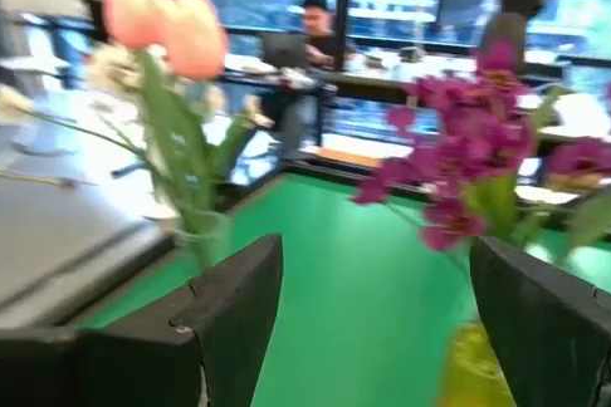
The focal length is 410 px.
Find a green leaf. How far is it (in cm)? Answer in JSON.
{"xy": [600, 212], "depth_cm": 22.3}
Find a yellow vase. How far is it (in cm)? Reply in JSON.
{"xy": [474, 388], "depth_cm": 28.7}
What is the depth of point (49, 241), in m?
2.110
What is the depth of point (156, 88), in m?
0.269
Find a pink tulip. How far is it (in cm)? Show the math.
Position in the image: (194, 37)
Edge pixels: (162, 30), (223, 30)
Size in the image = 223 − 162 = 61 px
Real size ≈ 3.1 cm
Depth = focal length × real size ÷ size in the image = 410 × 3.1 ÷ 61 = 20.8 cm
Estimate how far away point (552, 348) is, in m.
0.071
